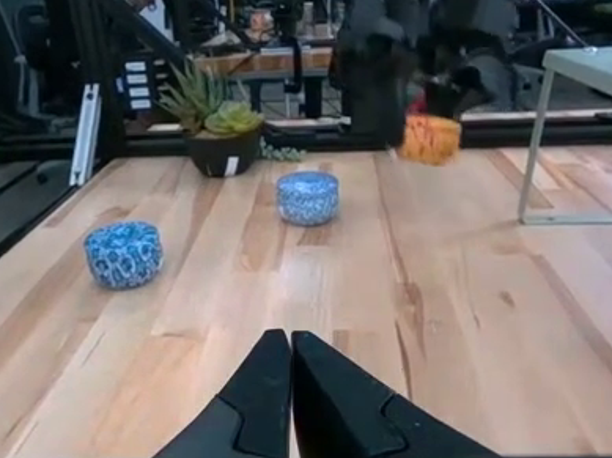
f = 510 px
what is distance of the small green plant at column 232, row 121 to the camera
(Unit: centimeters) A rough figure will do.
approx. 63 cm

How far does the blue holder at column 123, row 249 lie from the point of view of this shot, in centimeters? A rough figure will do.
approx. 41 cm

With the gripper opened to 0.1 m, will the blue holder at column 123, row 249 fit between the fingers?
yep

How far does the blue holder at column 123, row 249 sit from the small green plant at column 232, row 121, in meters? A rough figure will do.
approx. 0.29 m

